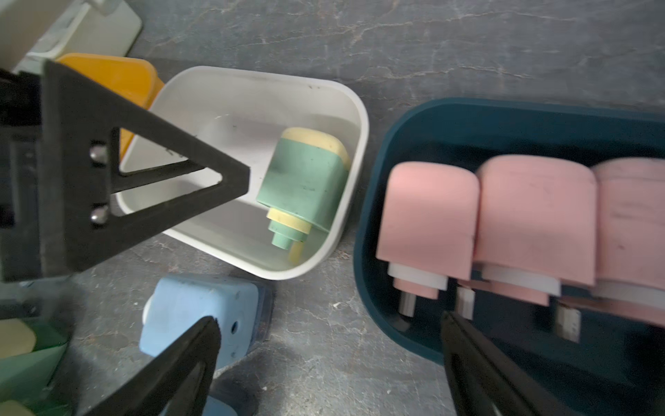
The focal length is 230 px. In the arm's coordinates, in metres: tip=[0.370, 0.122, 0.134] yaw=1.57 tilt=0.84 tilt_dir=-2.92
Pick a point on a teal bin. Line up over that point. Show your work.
Teal bin: at (603, 374)
Spot straight below the gripper: (361, 311)
Error right in the image ≈ 0.164 m
Error up in the image ≈ -0.034 m
Image right, in the arm's axes = (cos(yaw), sin(yaw)) = (cos(1.57), sin(1.57)) = (0.001, 1.000)
Image up, in the arm's axes = (-sin(yaw), cos(yaw)) = (-1.000, 0.001)
Move = error right · image right + error up · image up = 0.164 · (0.001, 1.000) + (-0.034) · (-1.000, 0.001) = (0.034, 0.164) m
Goal = tip + move = (0.370, 0.122) + (0.034, 0.164) = (0.404, 0.286) m
Length of the move = √(0.034² + 0.164²) = 0.167 m
Lined up before moving (within 0.02 m)? 0.167 ≥ 0.02, so no
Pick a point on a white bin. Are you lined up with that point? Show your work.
White bin: at (234, 107)
Spot straight below the gripper: (361, 311)
Error right in the image ≈ -0.158 m
Error up in the image ≈ 0.230 m
Image right, in the arm's axes = (cos(yaw), sin(yaw)) = (cos(1.57), sin(1.57)) = (0.001, 1.000)
Image up, in the arm's axes = (-sin(yaw), cos(yaw)) = (-1.000, 0.001)
Move = error right · image right + error up · image up = -0.158 · (0.001, 1.000) + 0.230 · (-1.000, 0.001) = (-0.230, -0.158) m
Goal = tip + move = (0.370, 0.122) + (-0.230, -0.158) = (0.140, -0.036) m
Length of the move = √((-0.230)² + (-0.158)²) = 0.279 m
Lined up (within 0.02 m)? 0.279 ≥ 0.02, so no
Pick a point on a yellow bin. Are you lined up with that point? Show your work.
Yellow bin: at (128, 75)
Spot straight below the gripper: (361, 311)
Error right in the image ≈ -0.314 m
Error up in the image ≈ 0.283 m
Image right, in the arm's axes = (cos(yaw), sin(yaw)) = (cos(1.57), sin(1.57)) = (0.001, 1.000)
Image up, in the arm's axes = (-sin(yaw), cos(yaw)) = (-1.000, 0.001)
Move = error right · image right + error up · image up = -0.314 · (0.001, 1.000) + 0.283 · (-1.000, 0.001) = (-0.283, -0.314) m
Goal = tip + move = (0.370, 0.122) + (-0.283, -0.314) = (0.087, -0.192) m
Length of the move = √((-0.283)² + (-0.314)²) = 0.423 m
Lined up (within 0.02 m)? 0.423 ≥ 0.02, so no
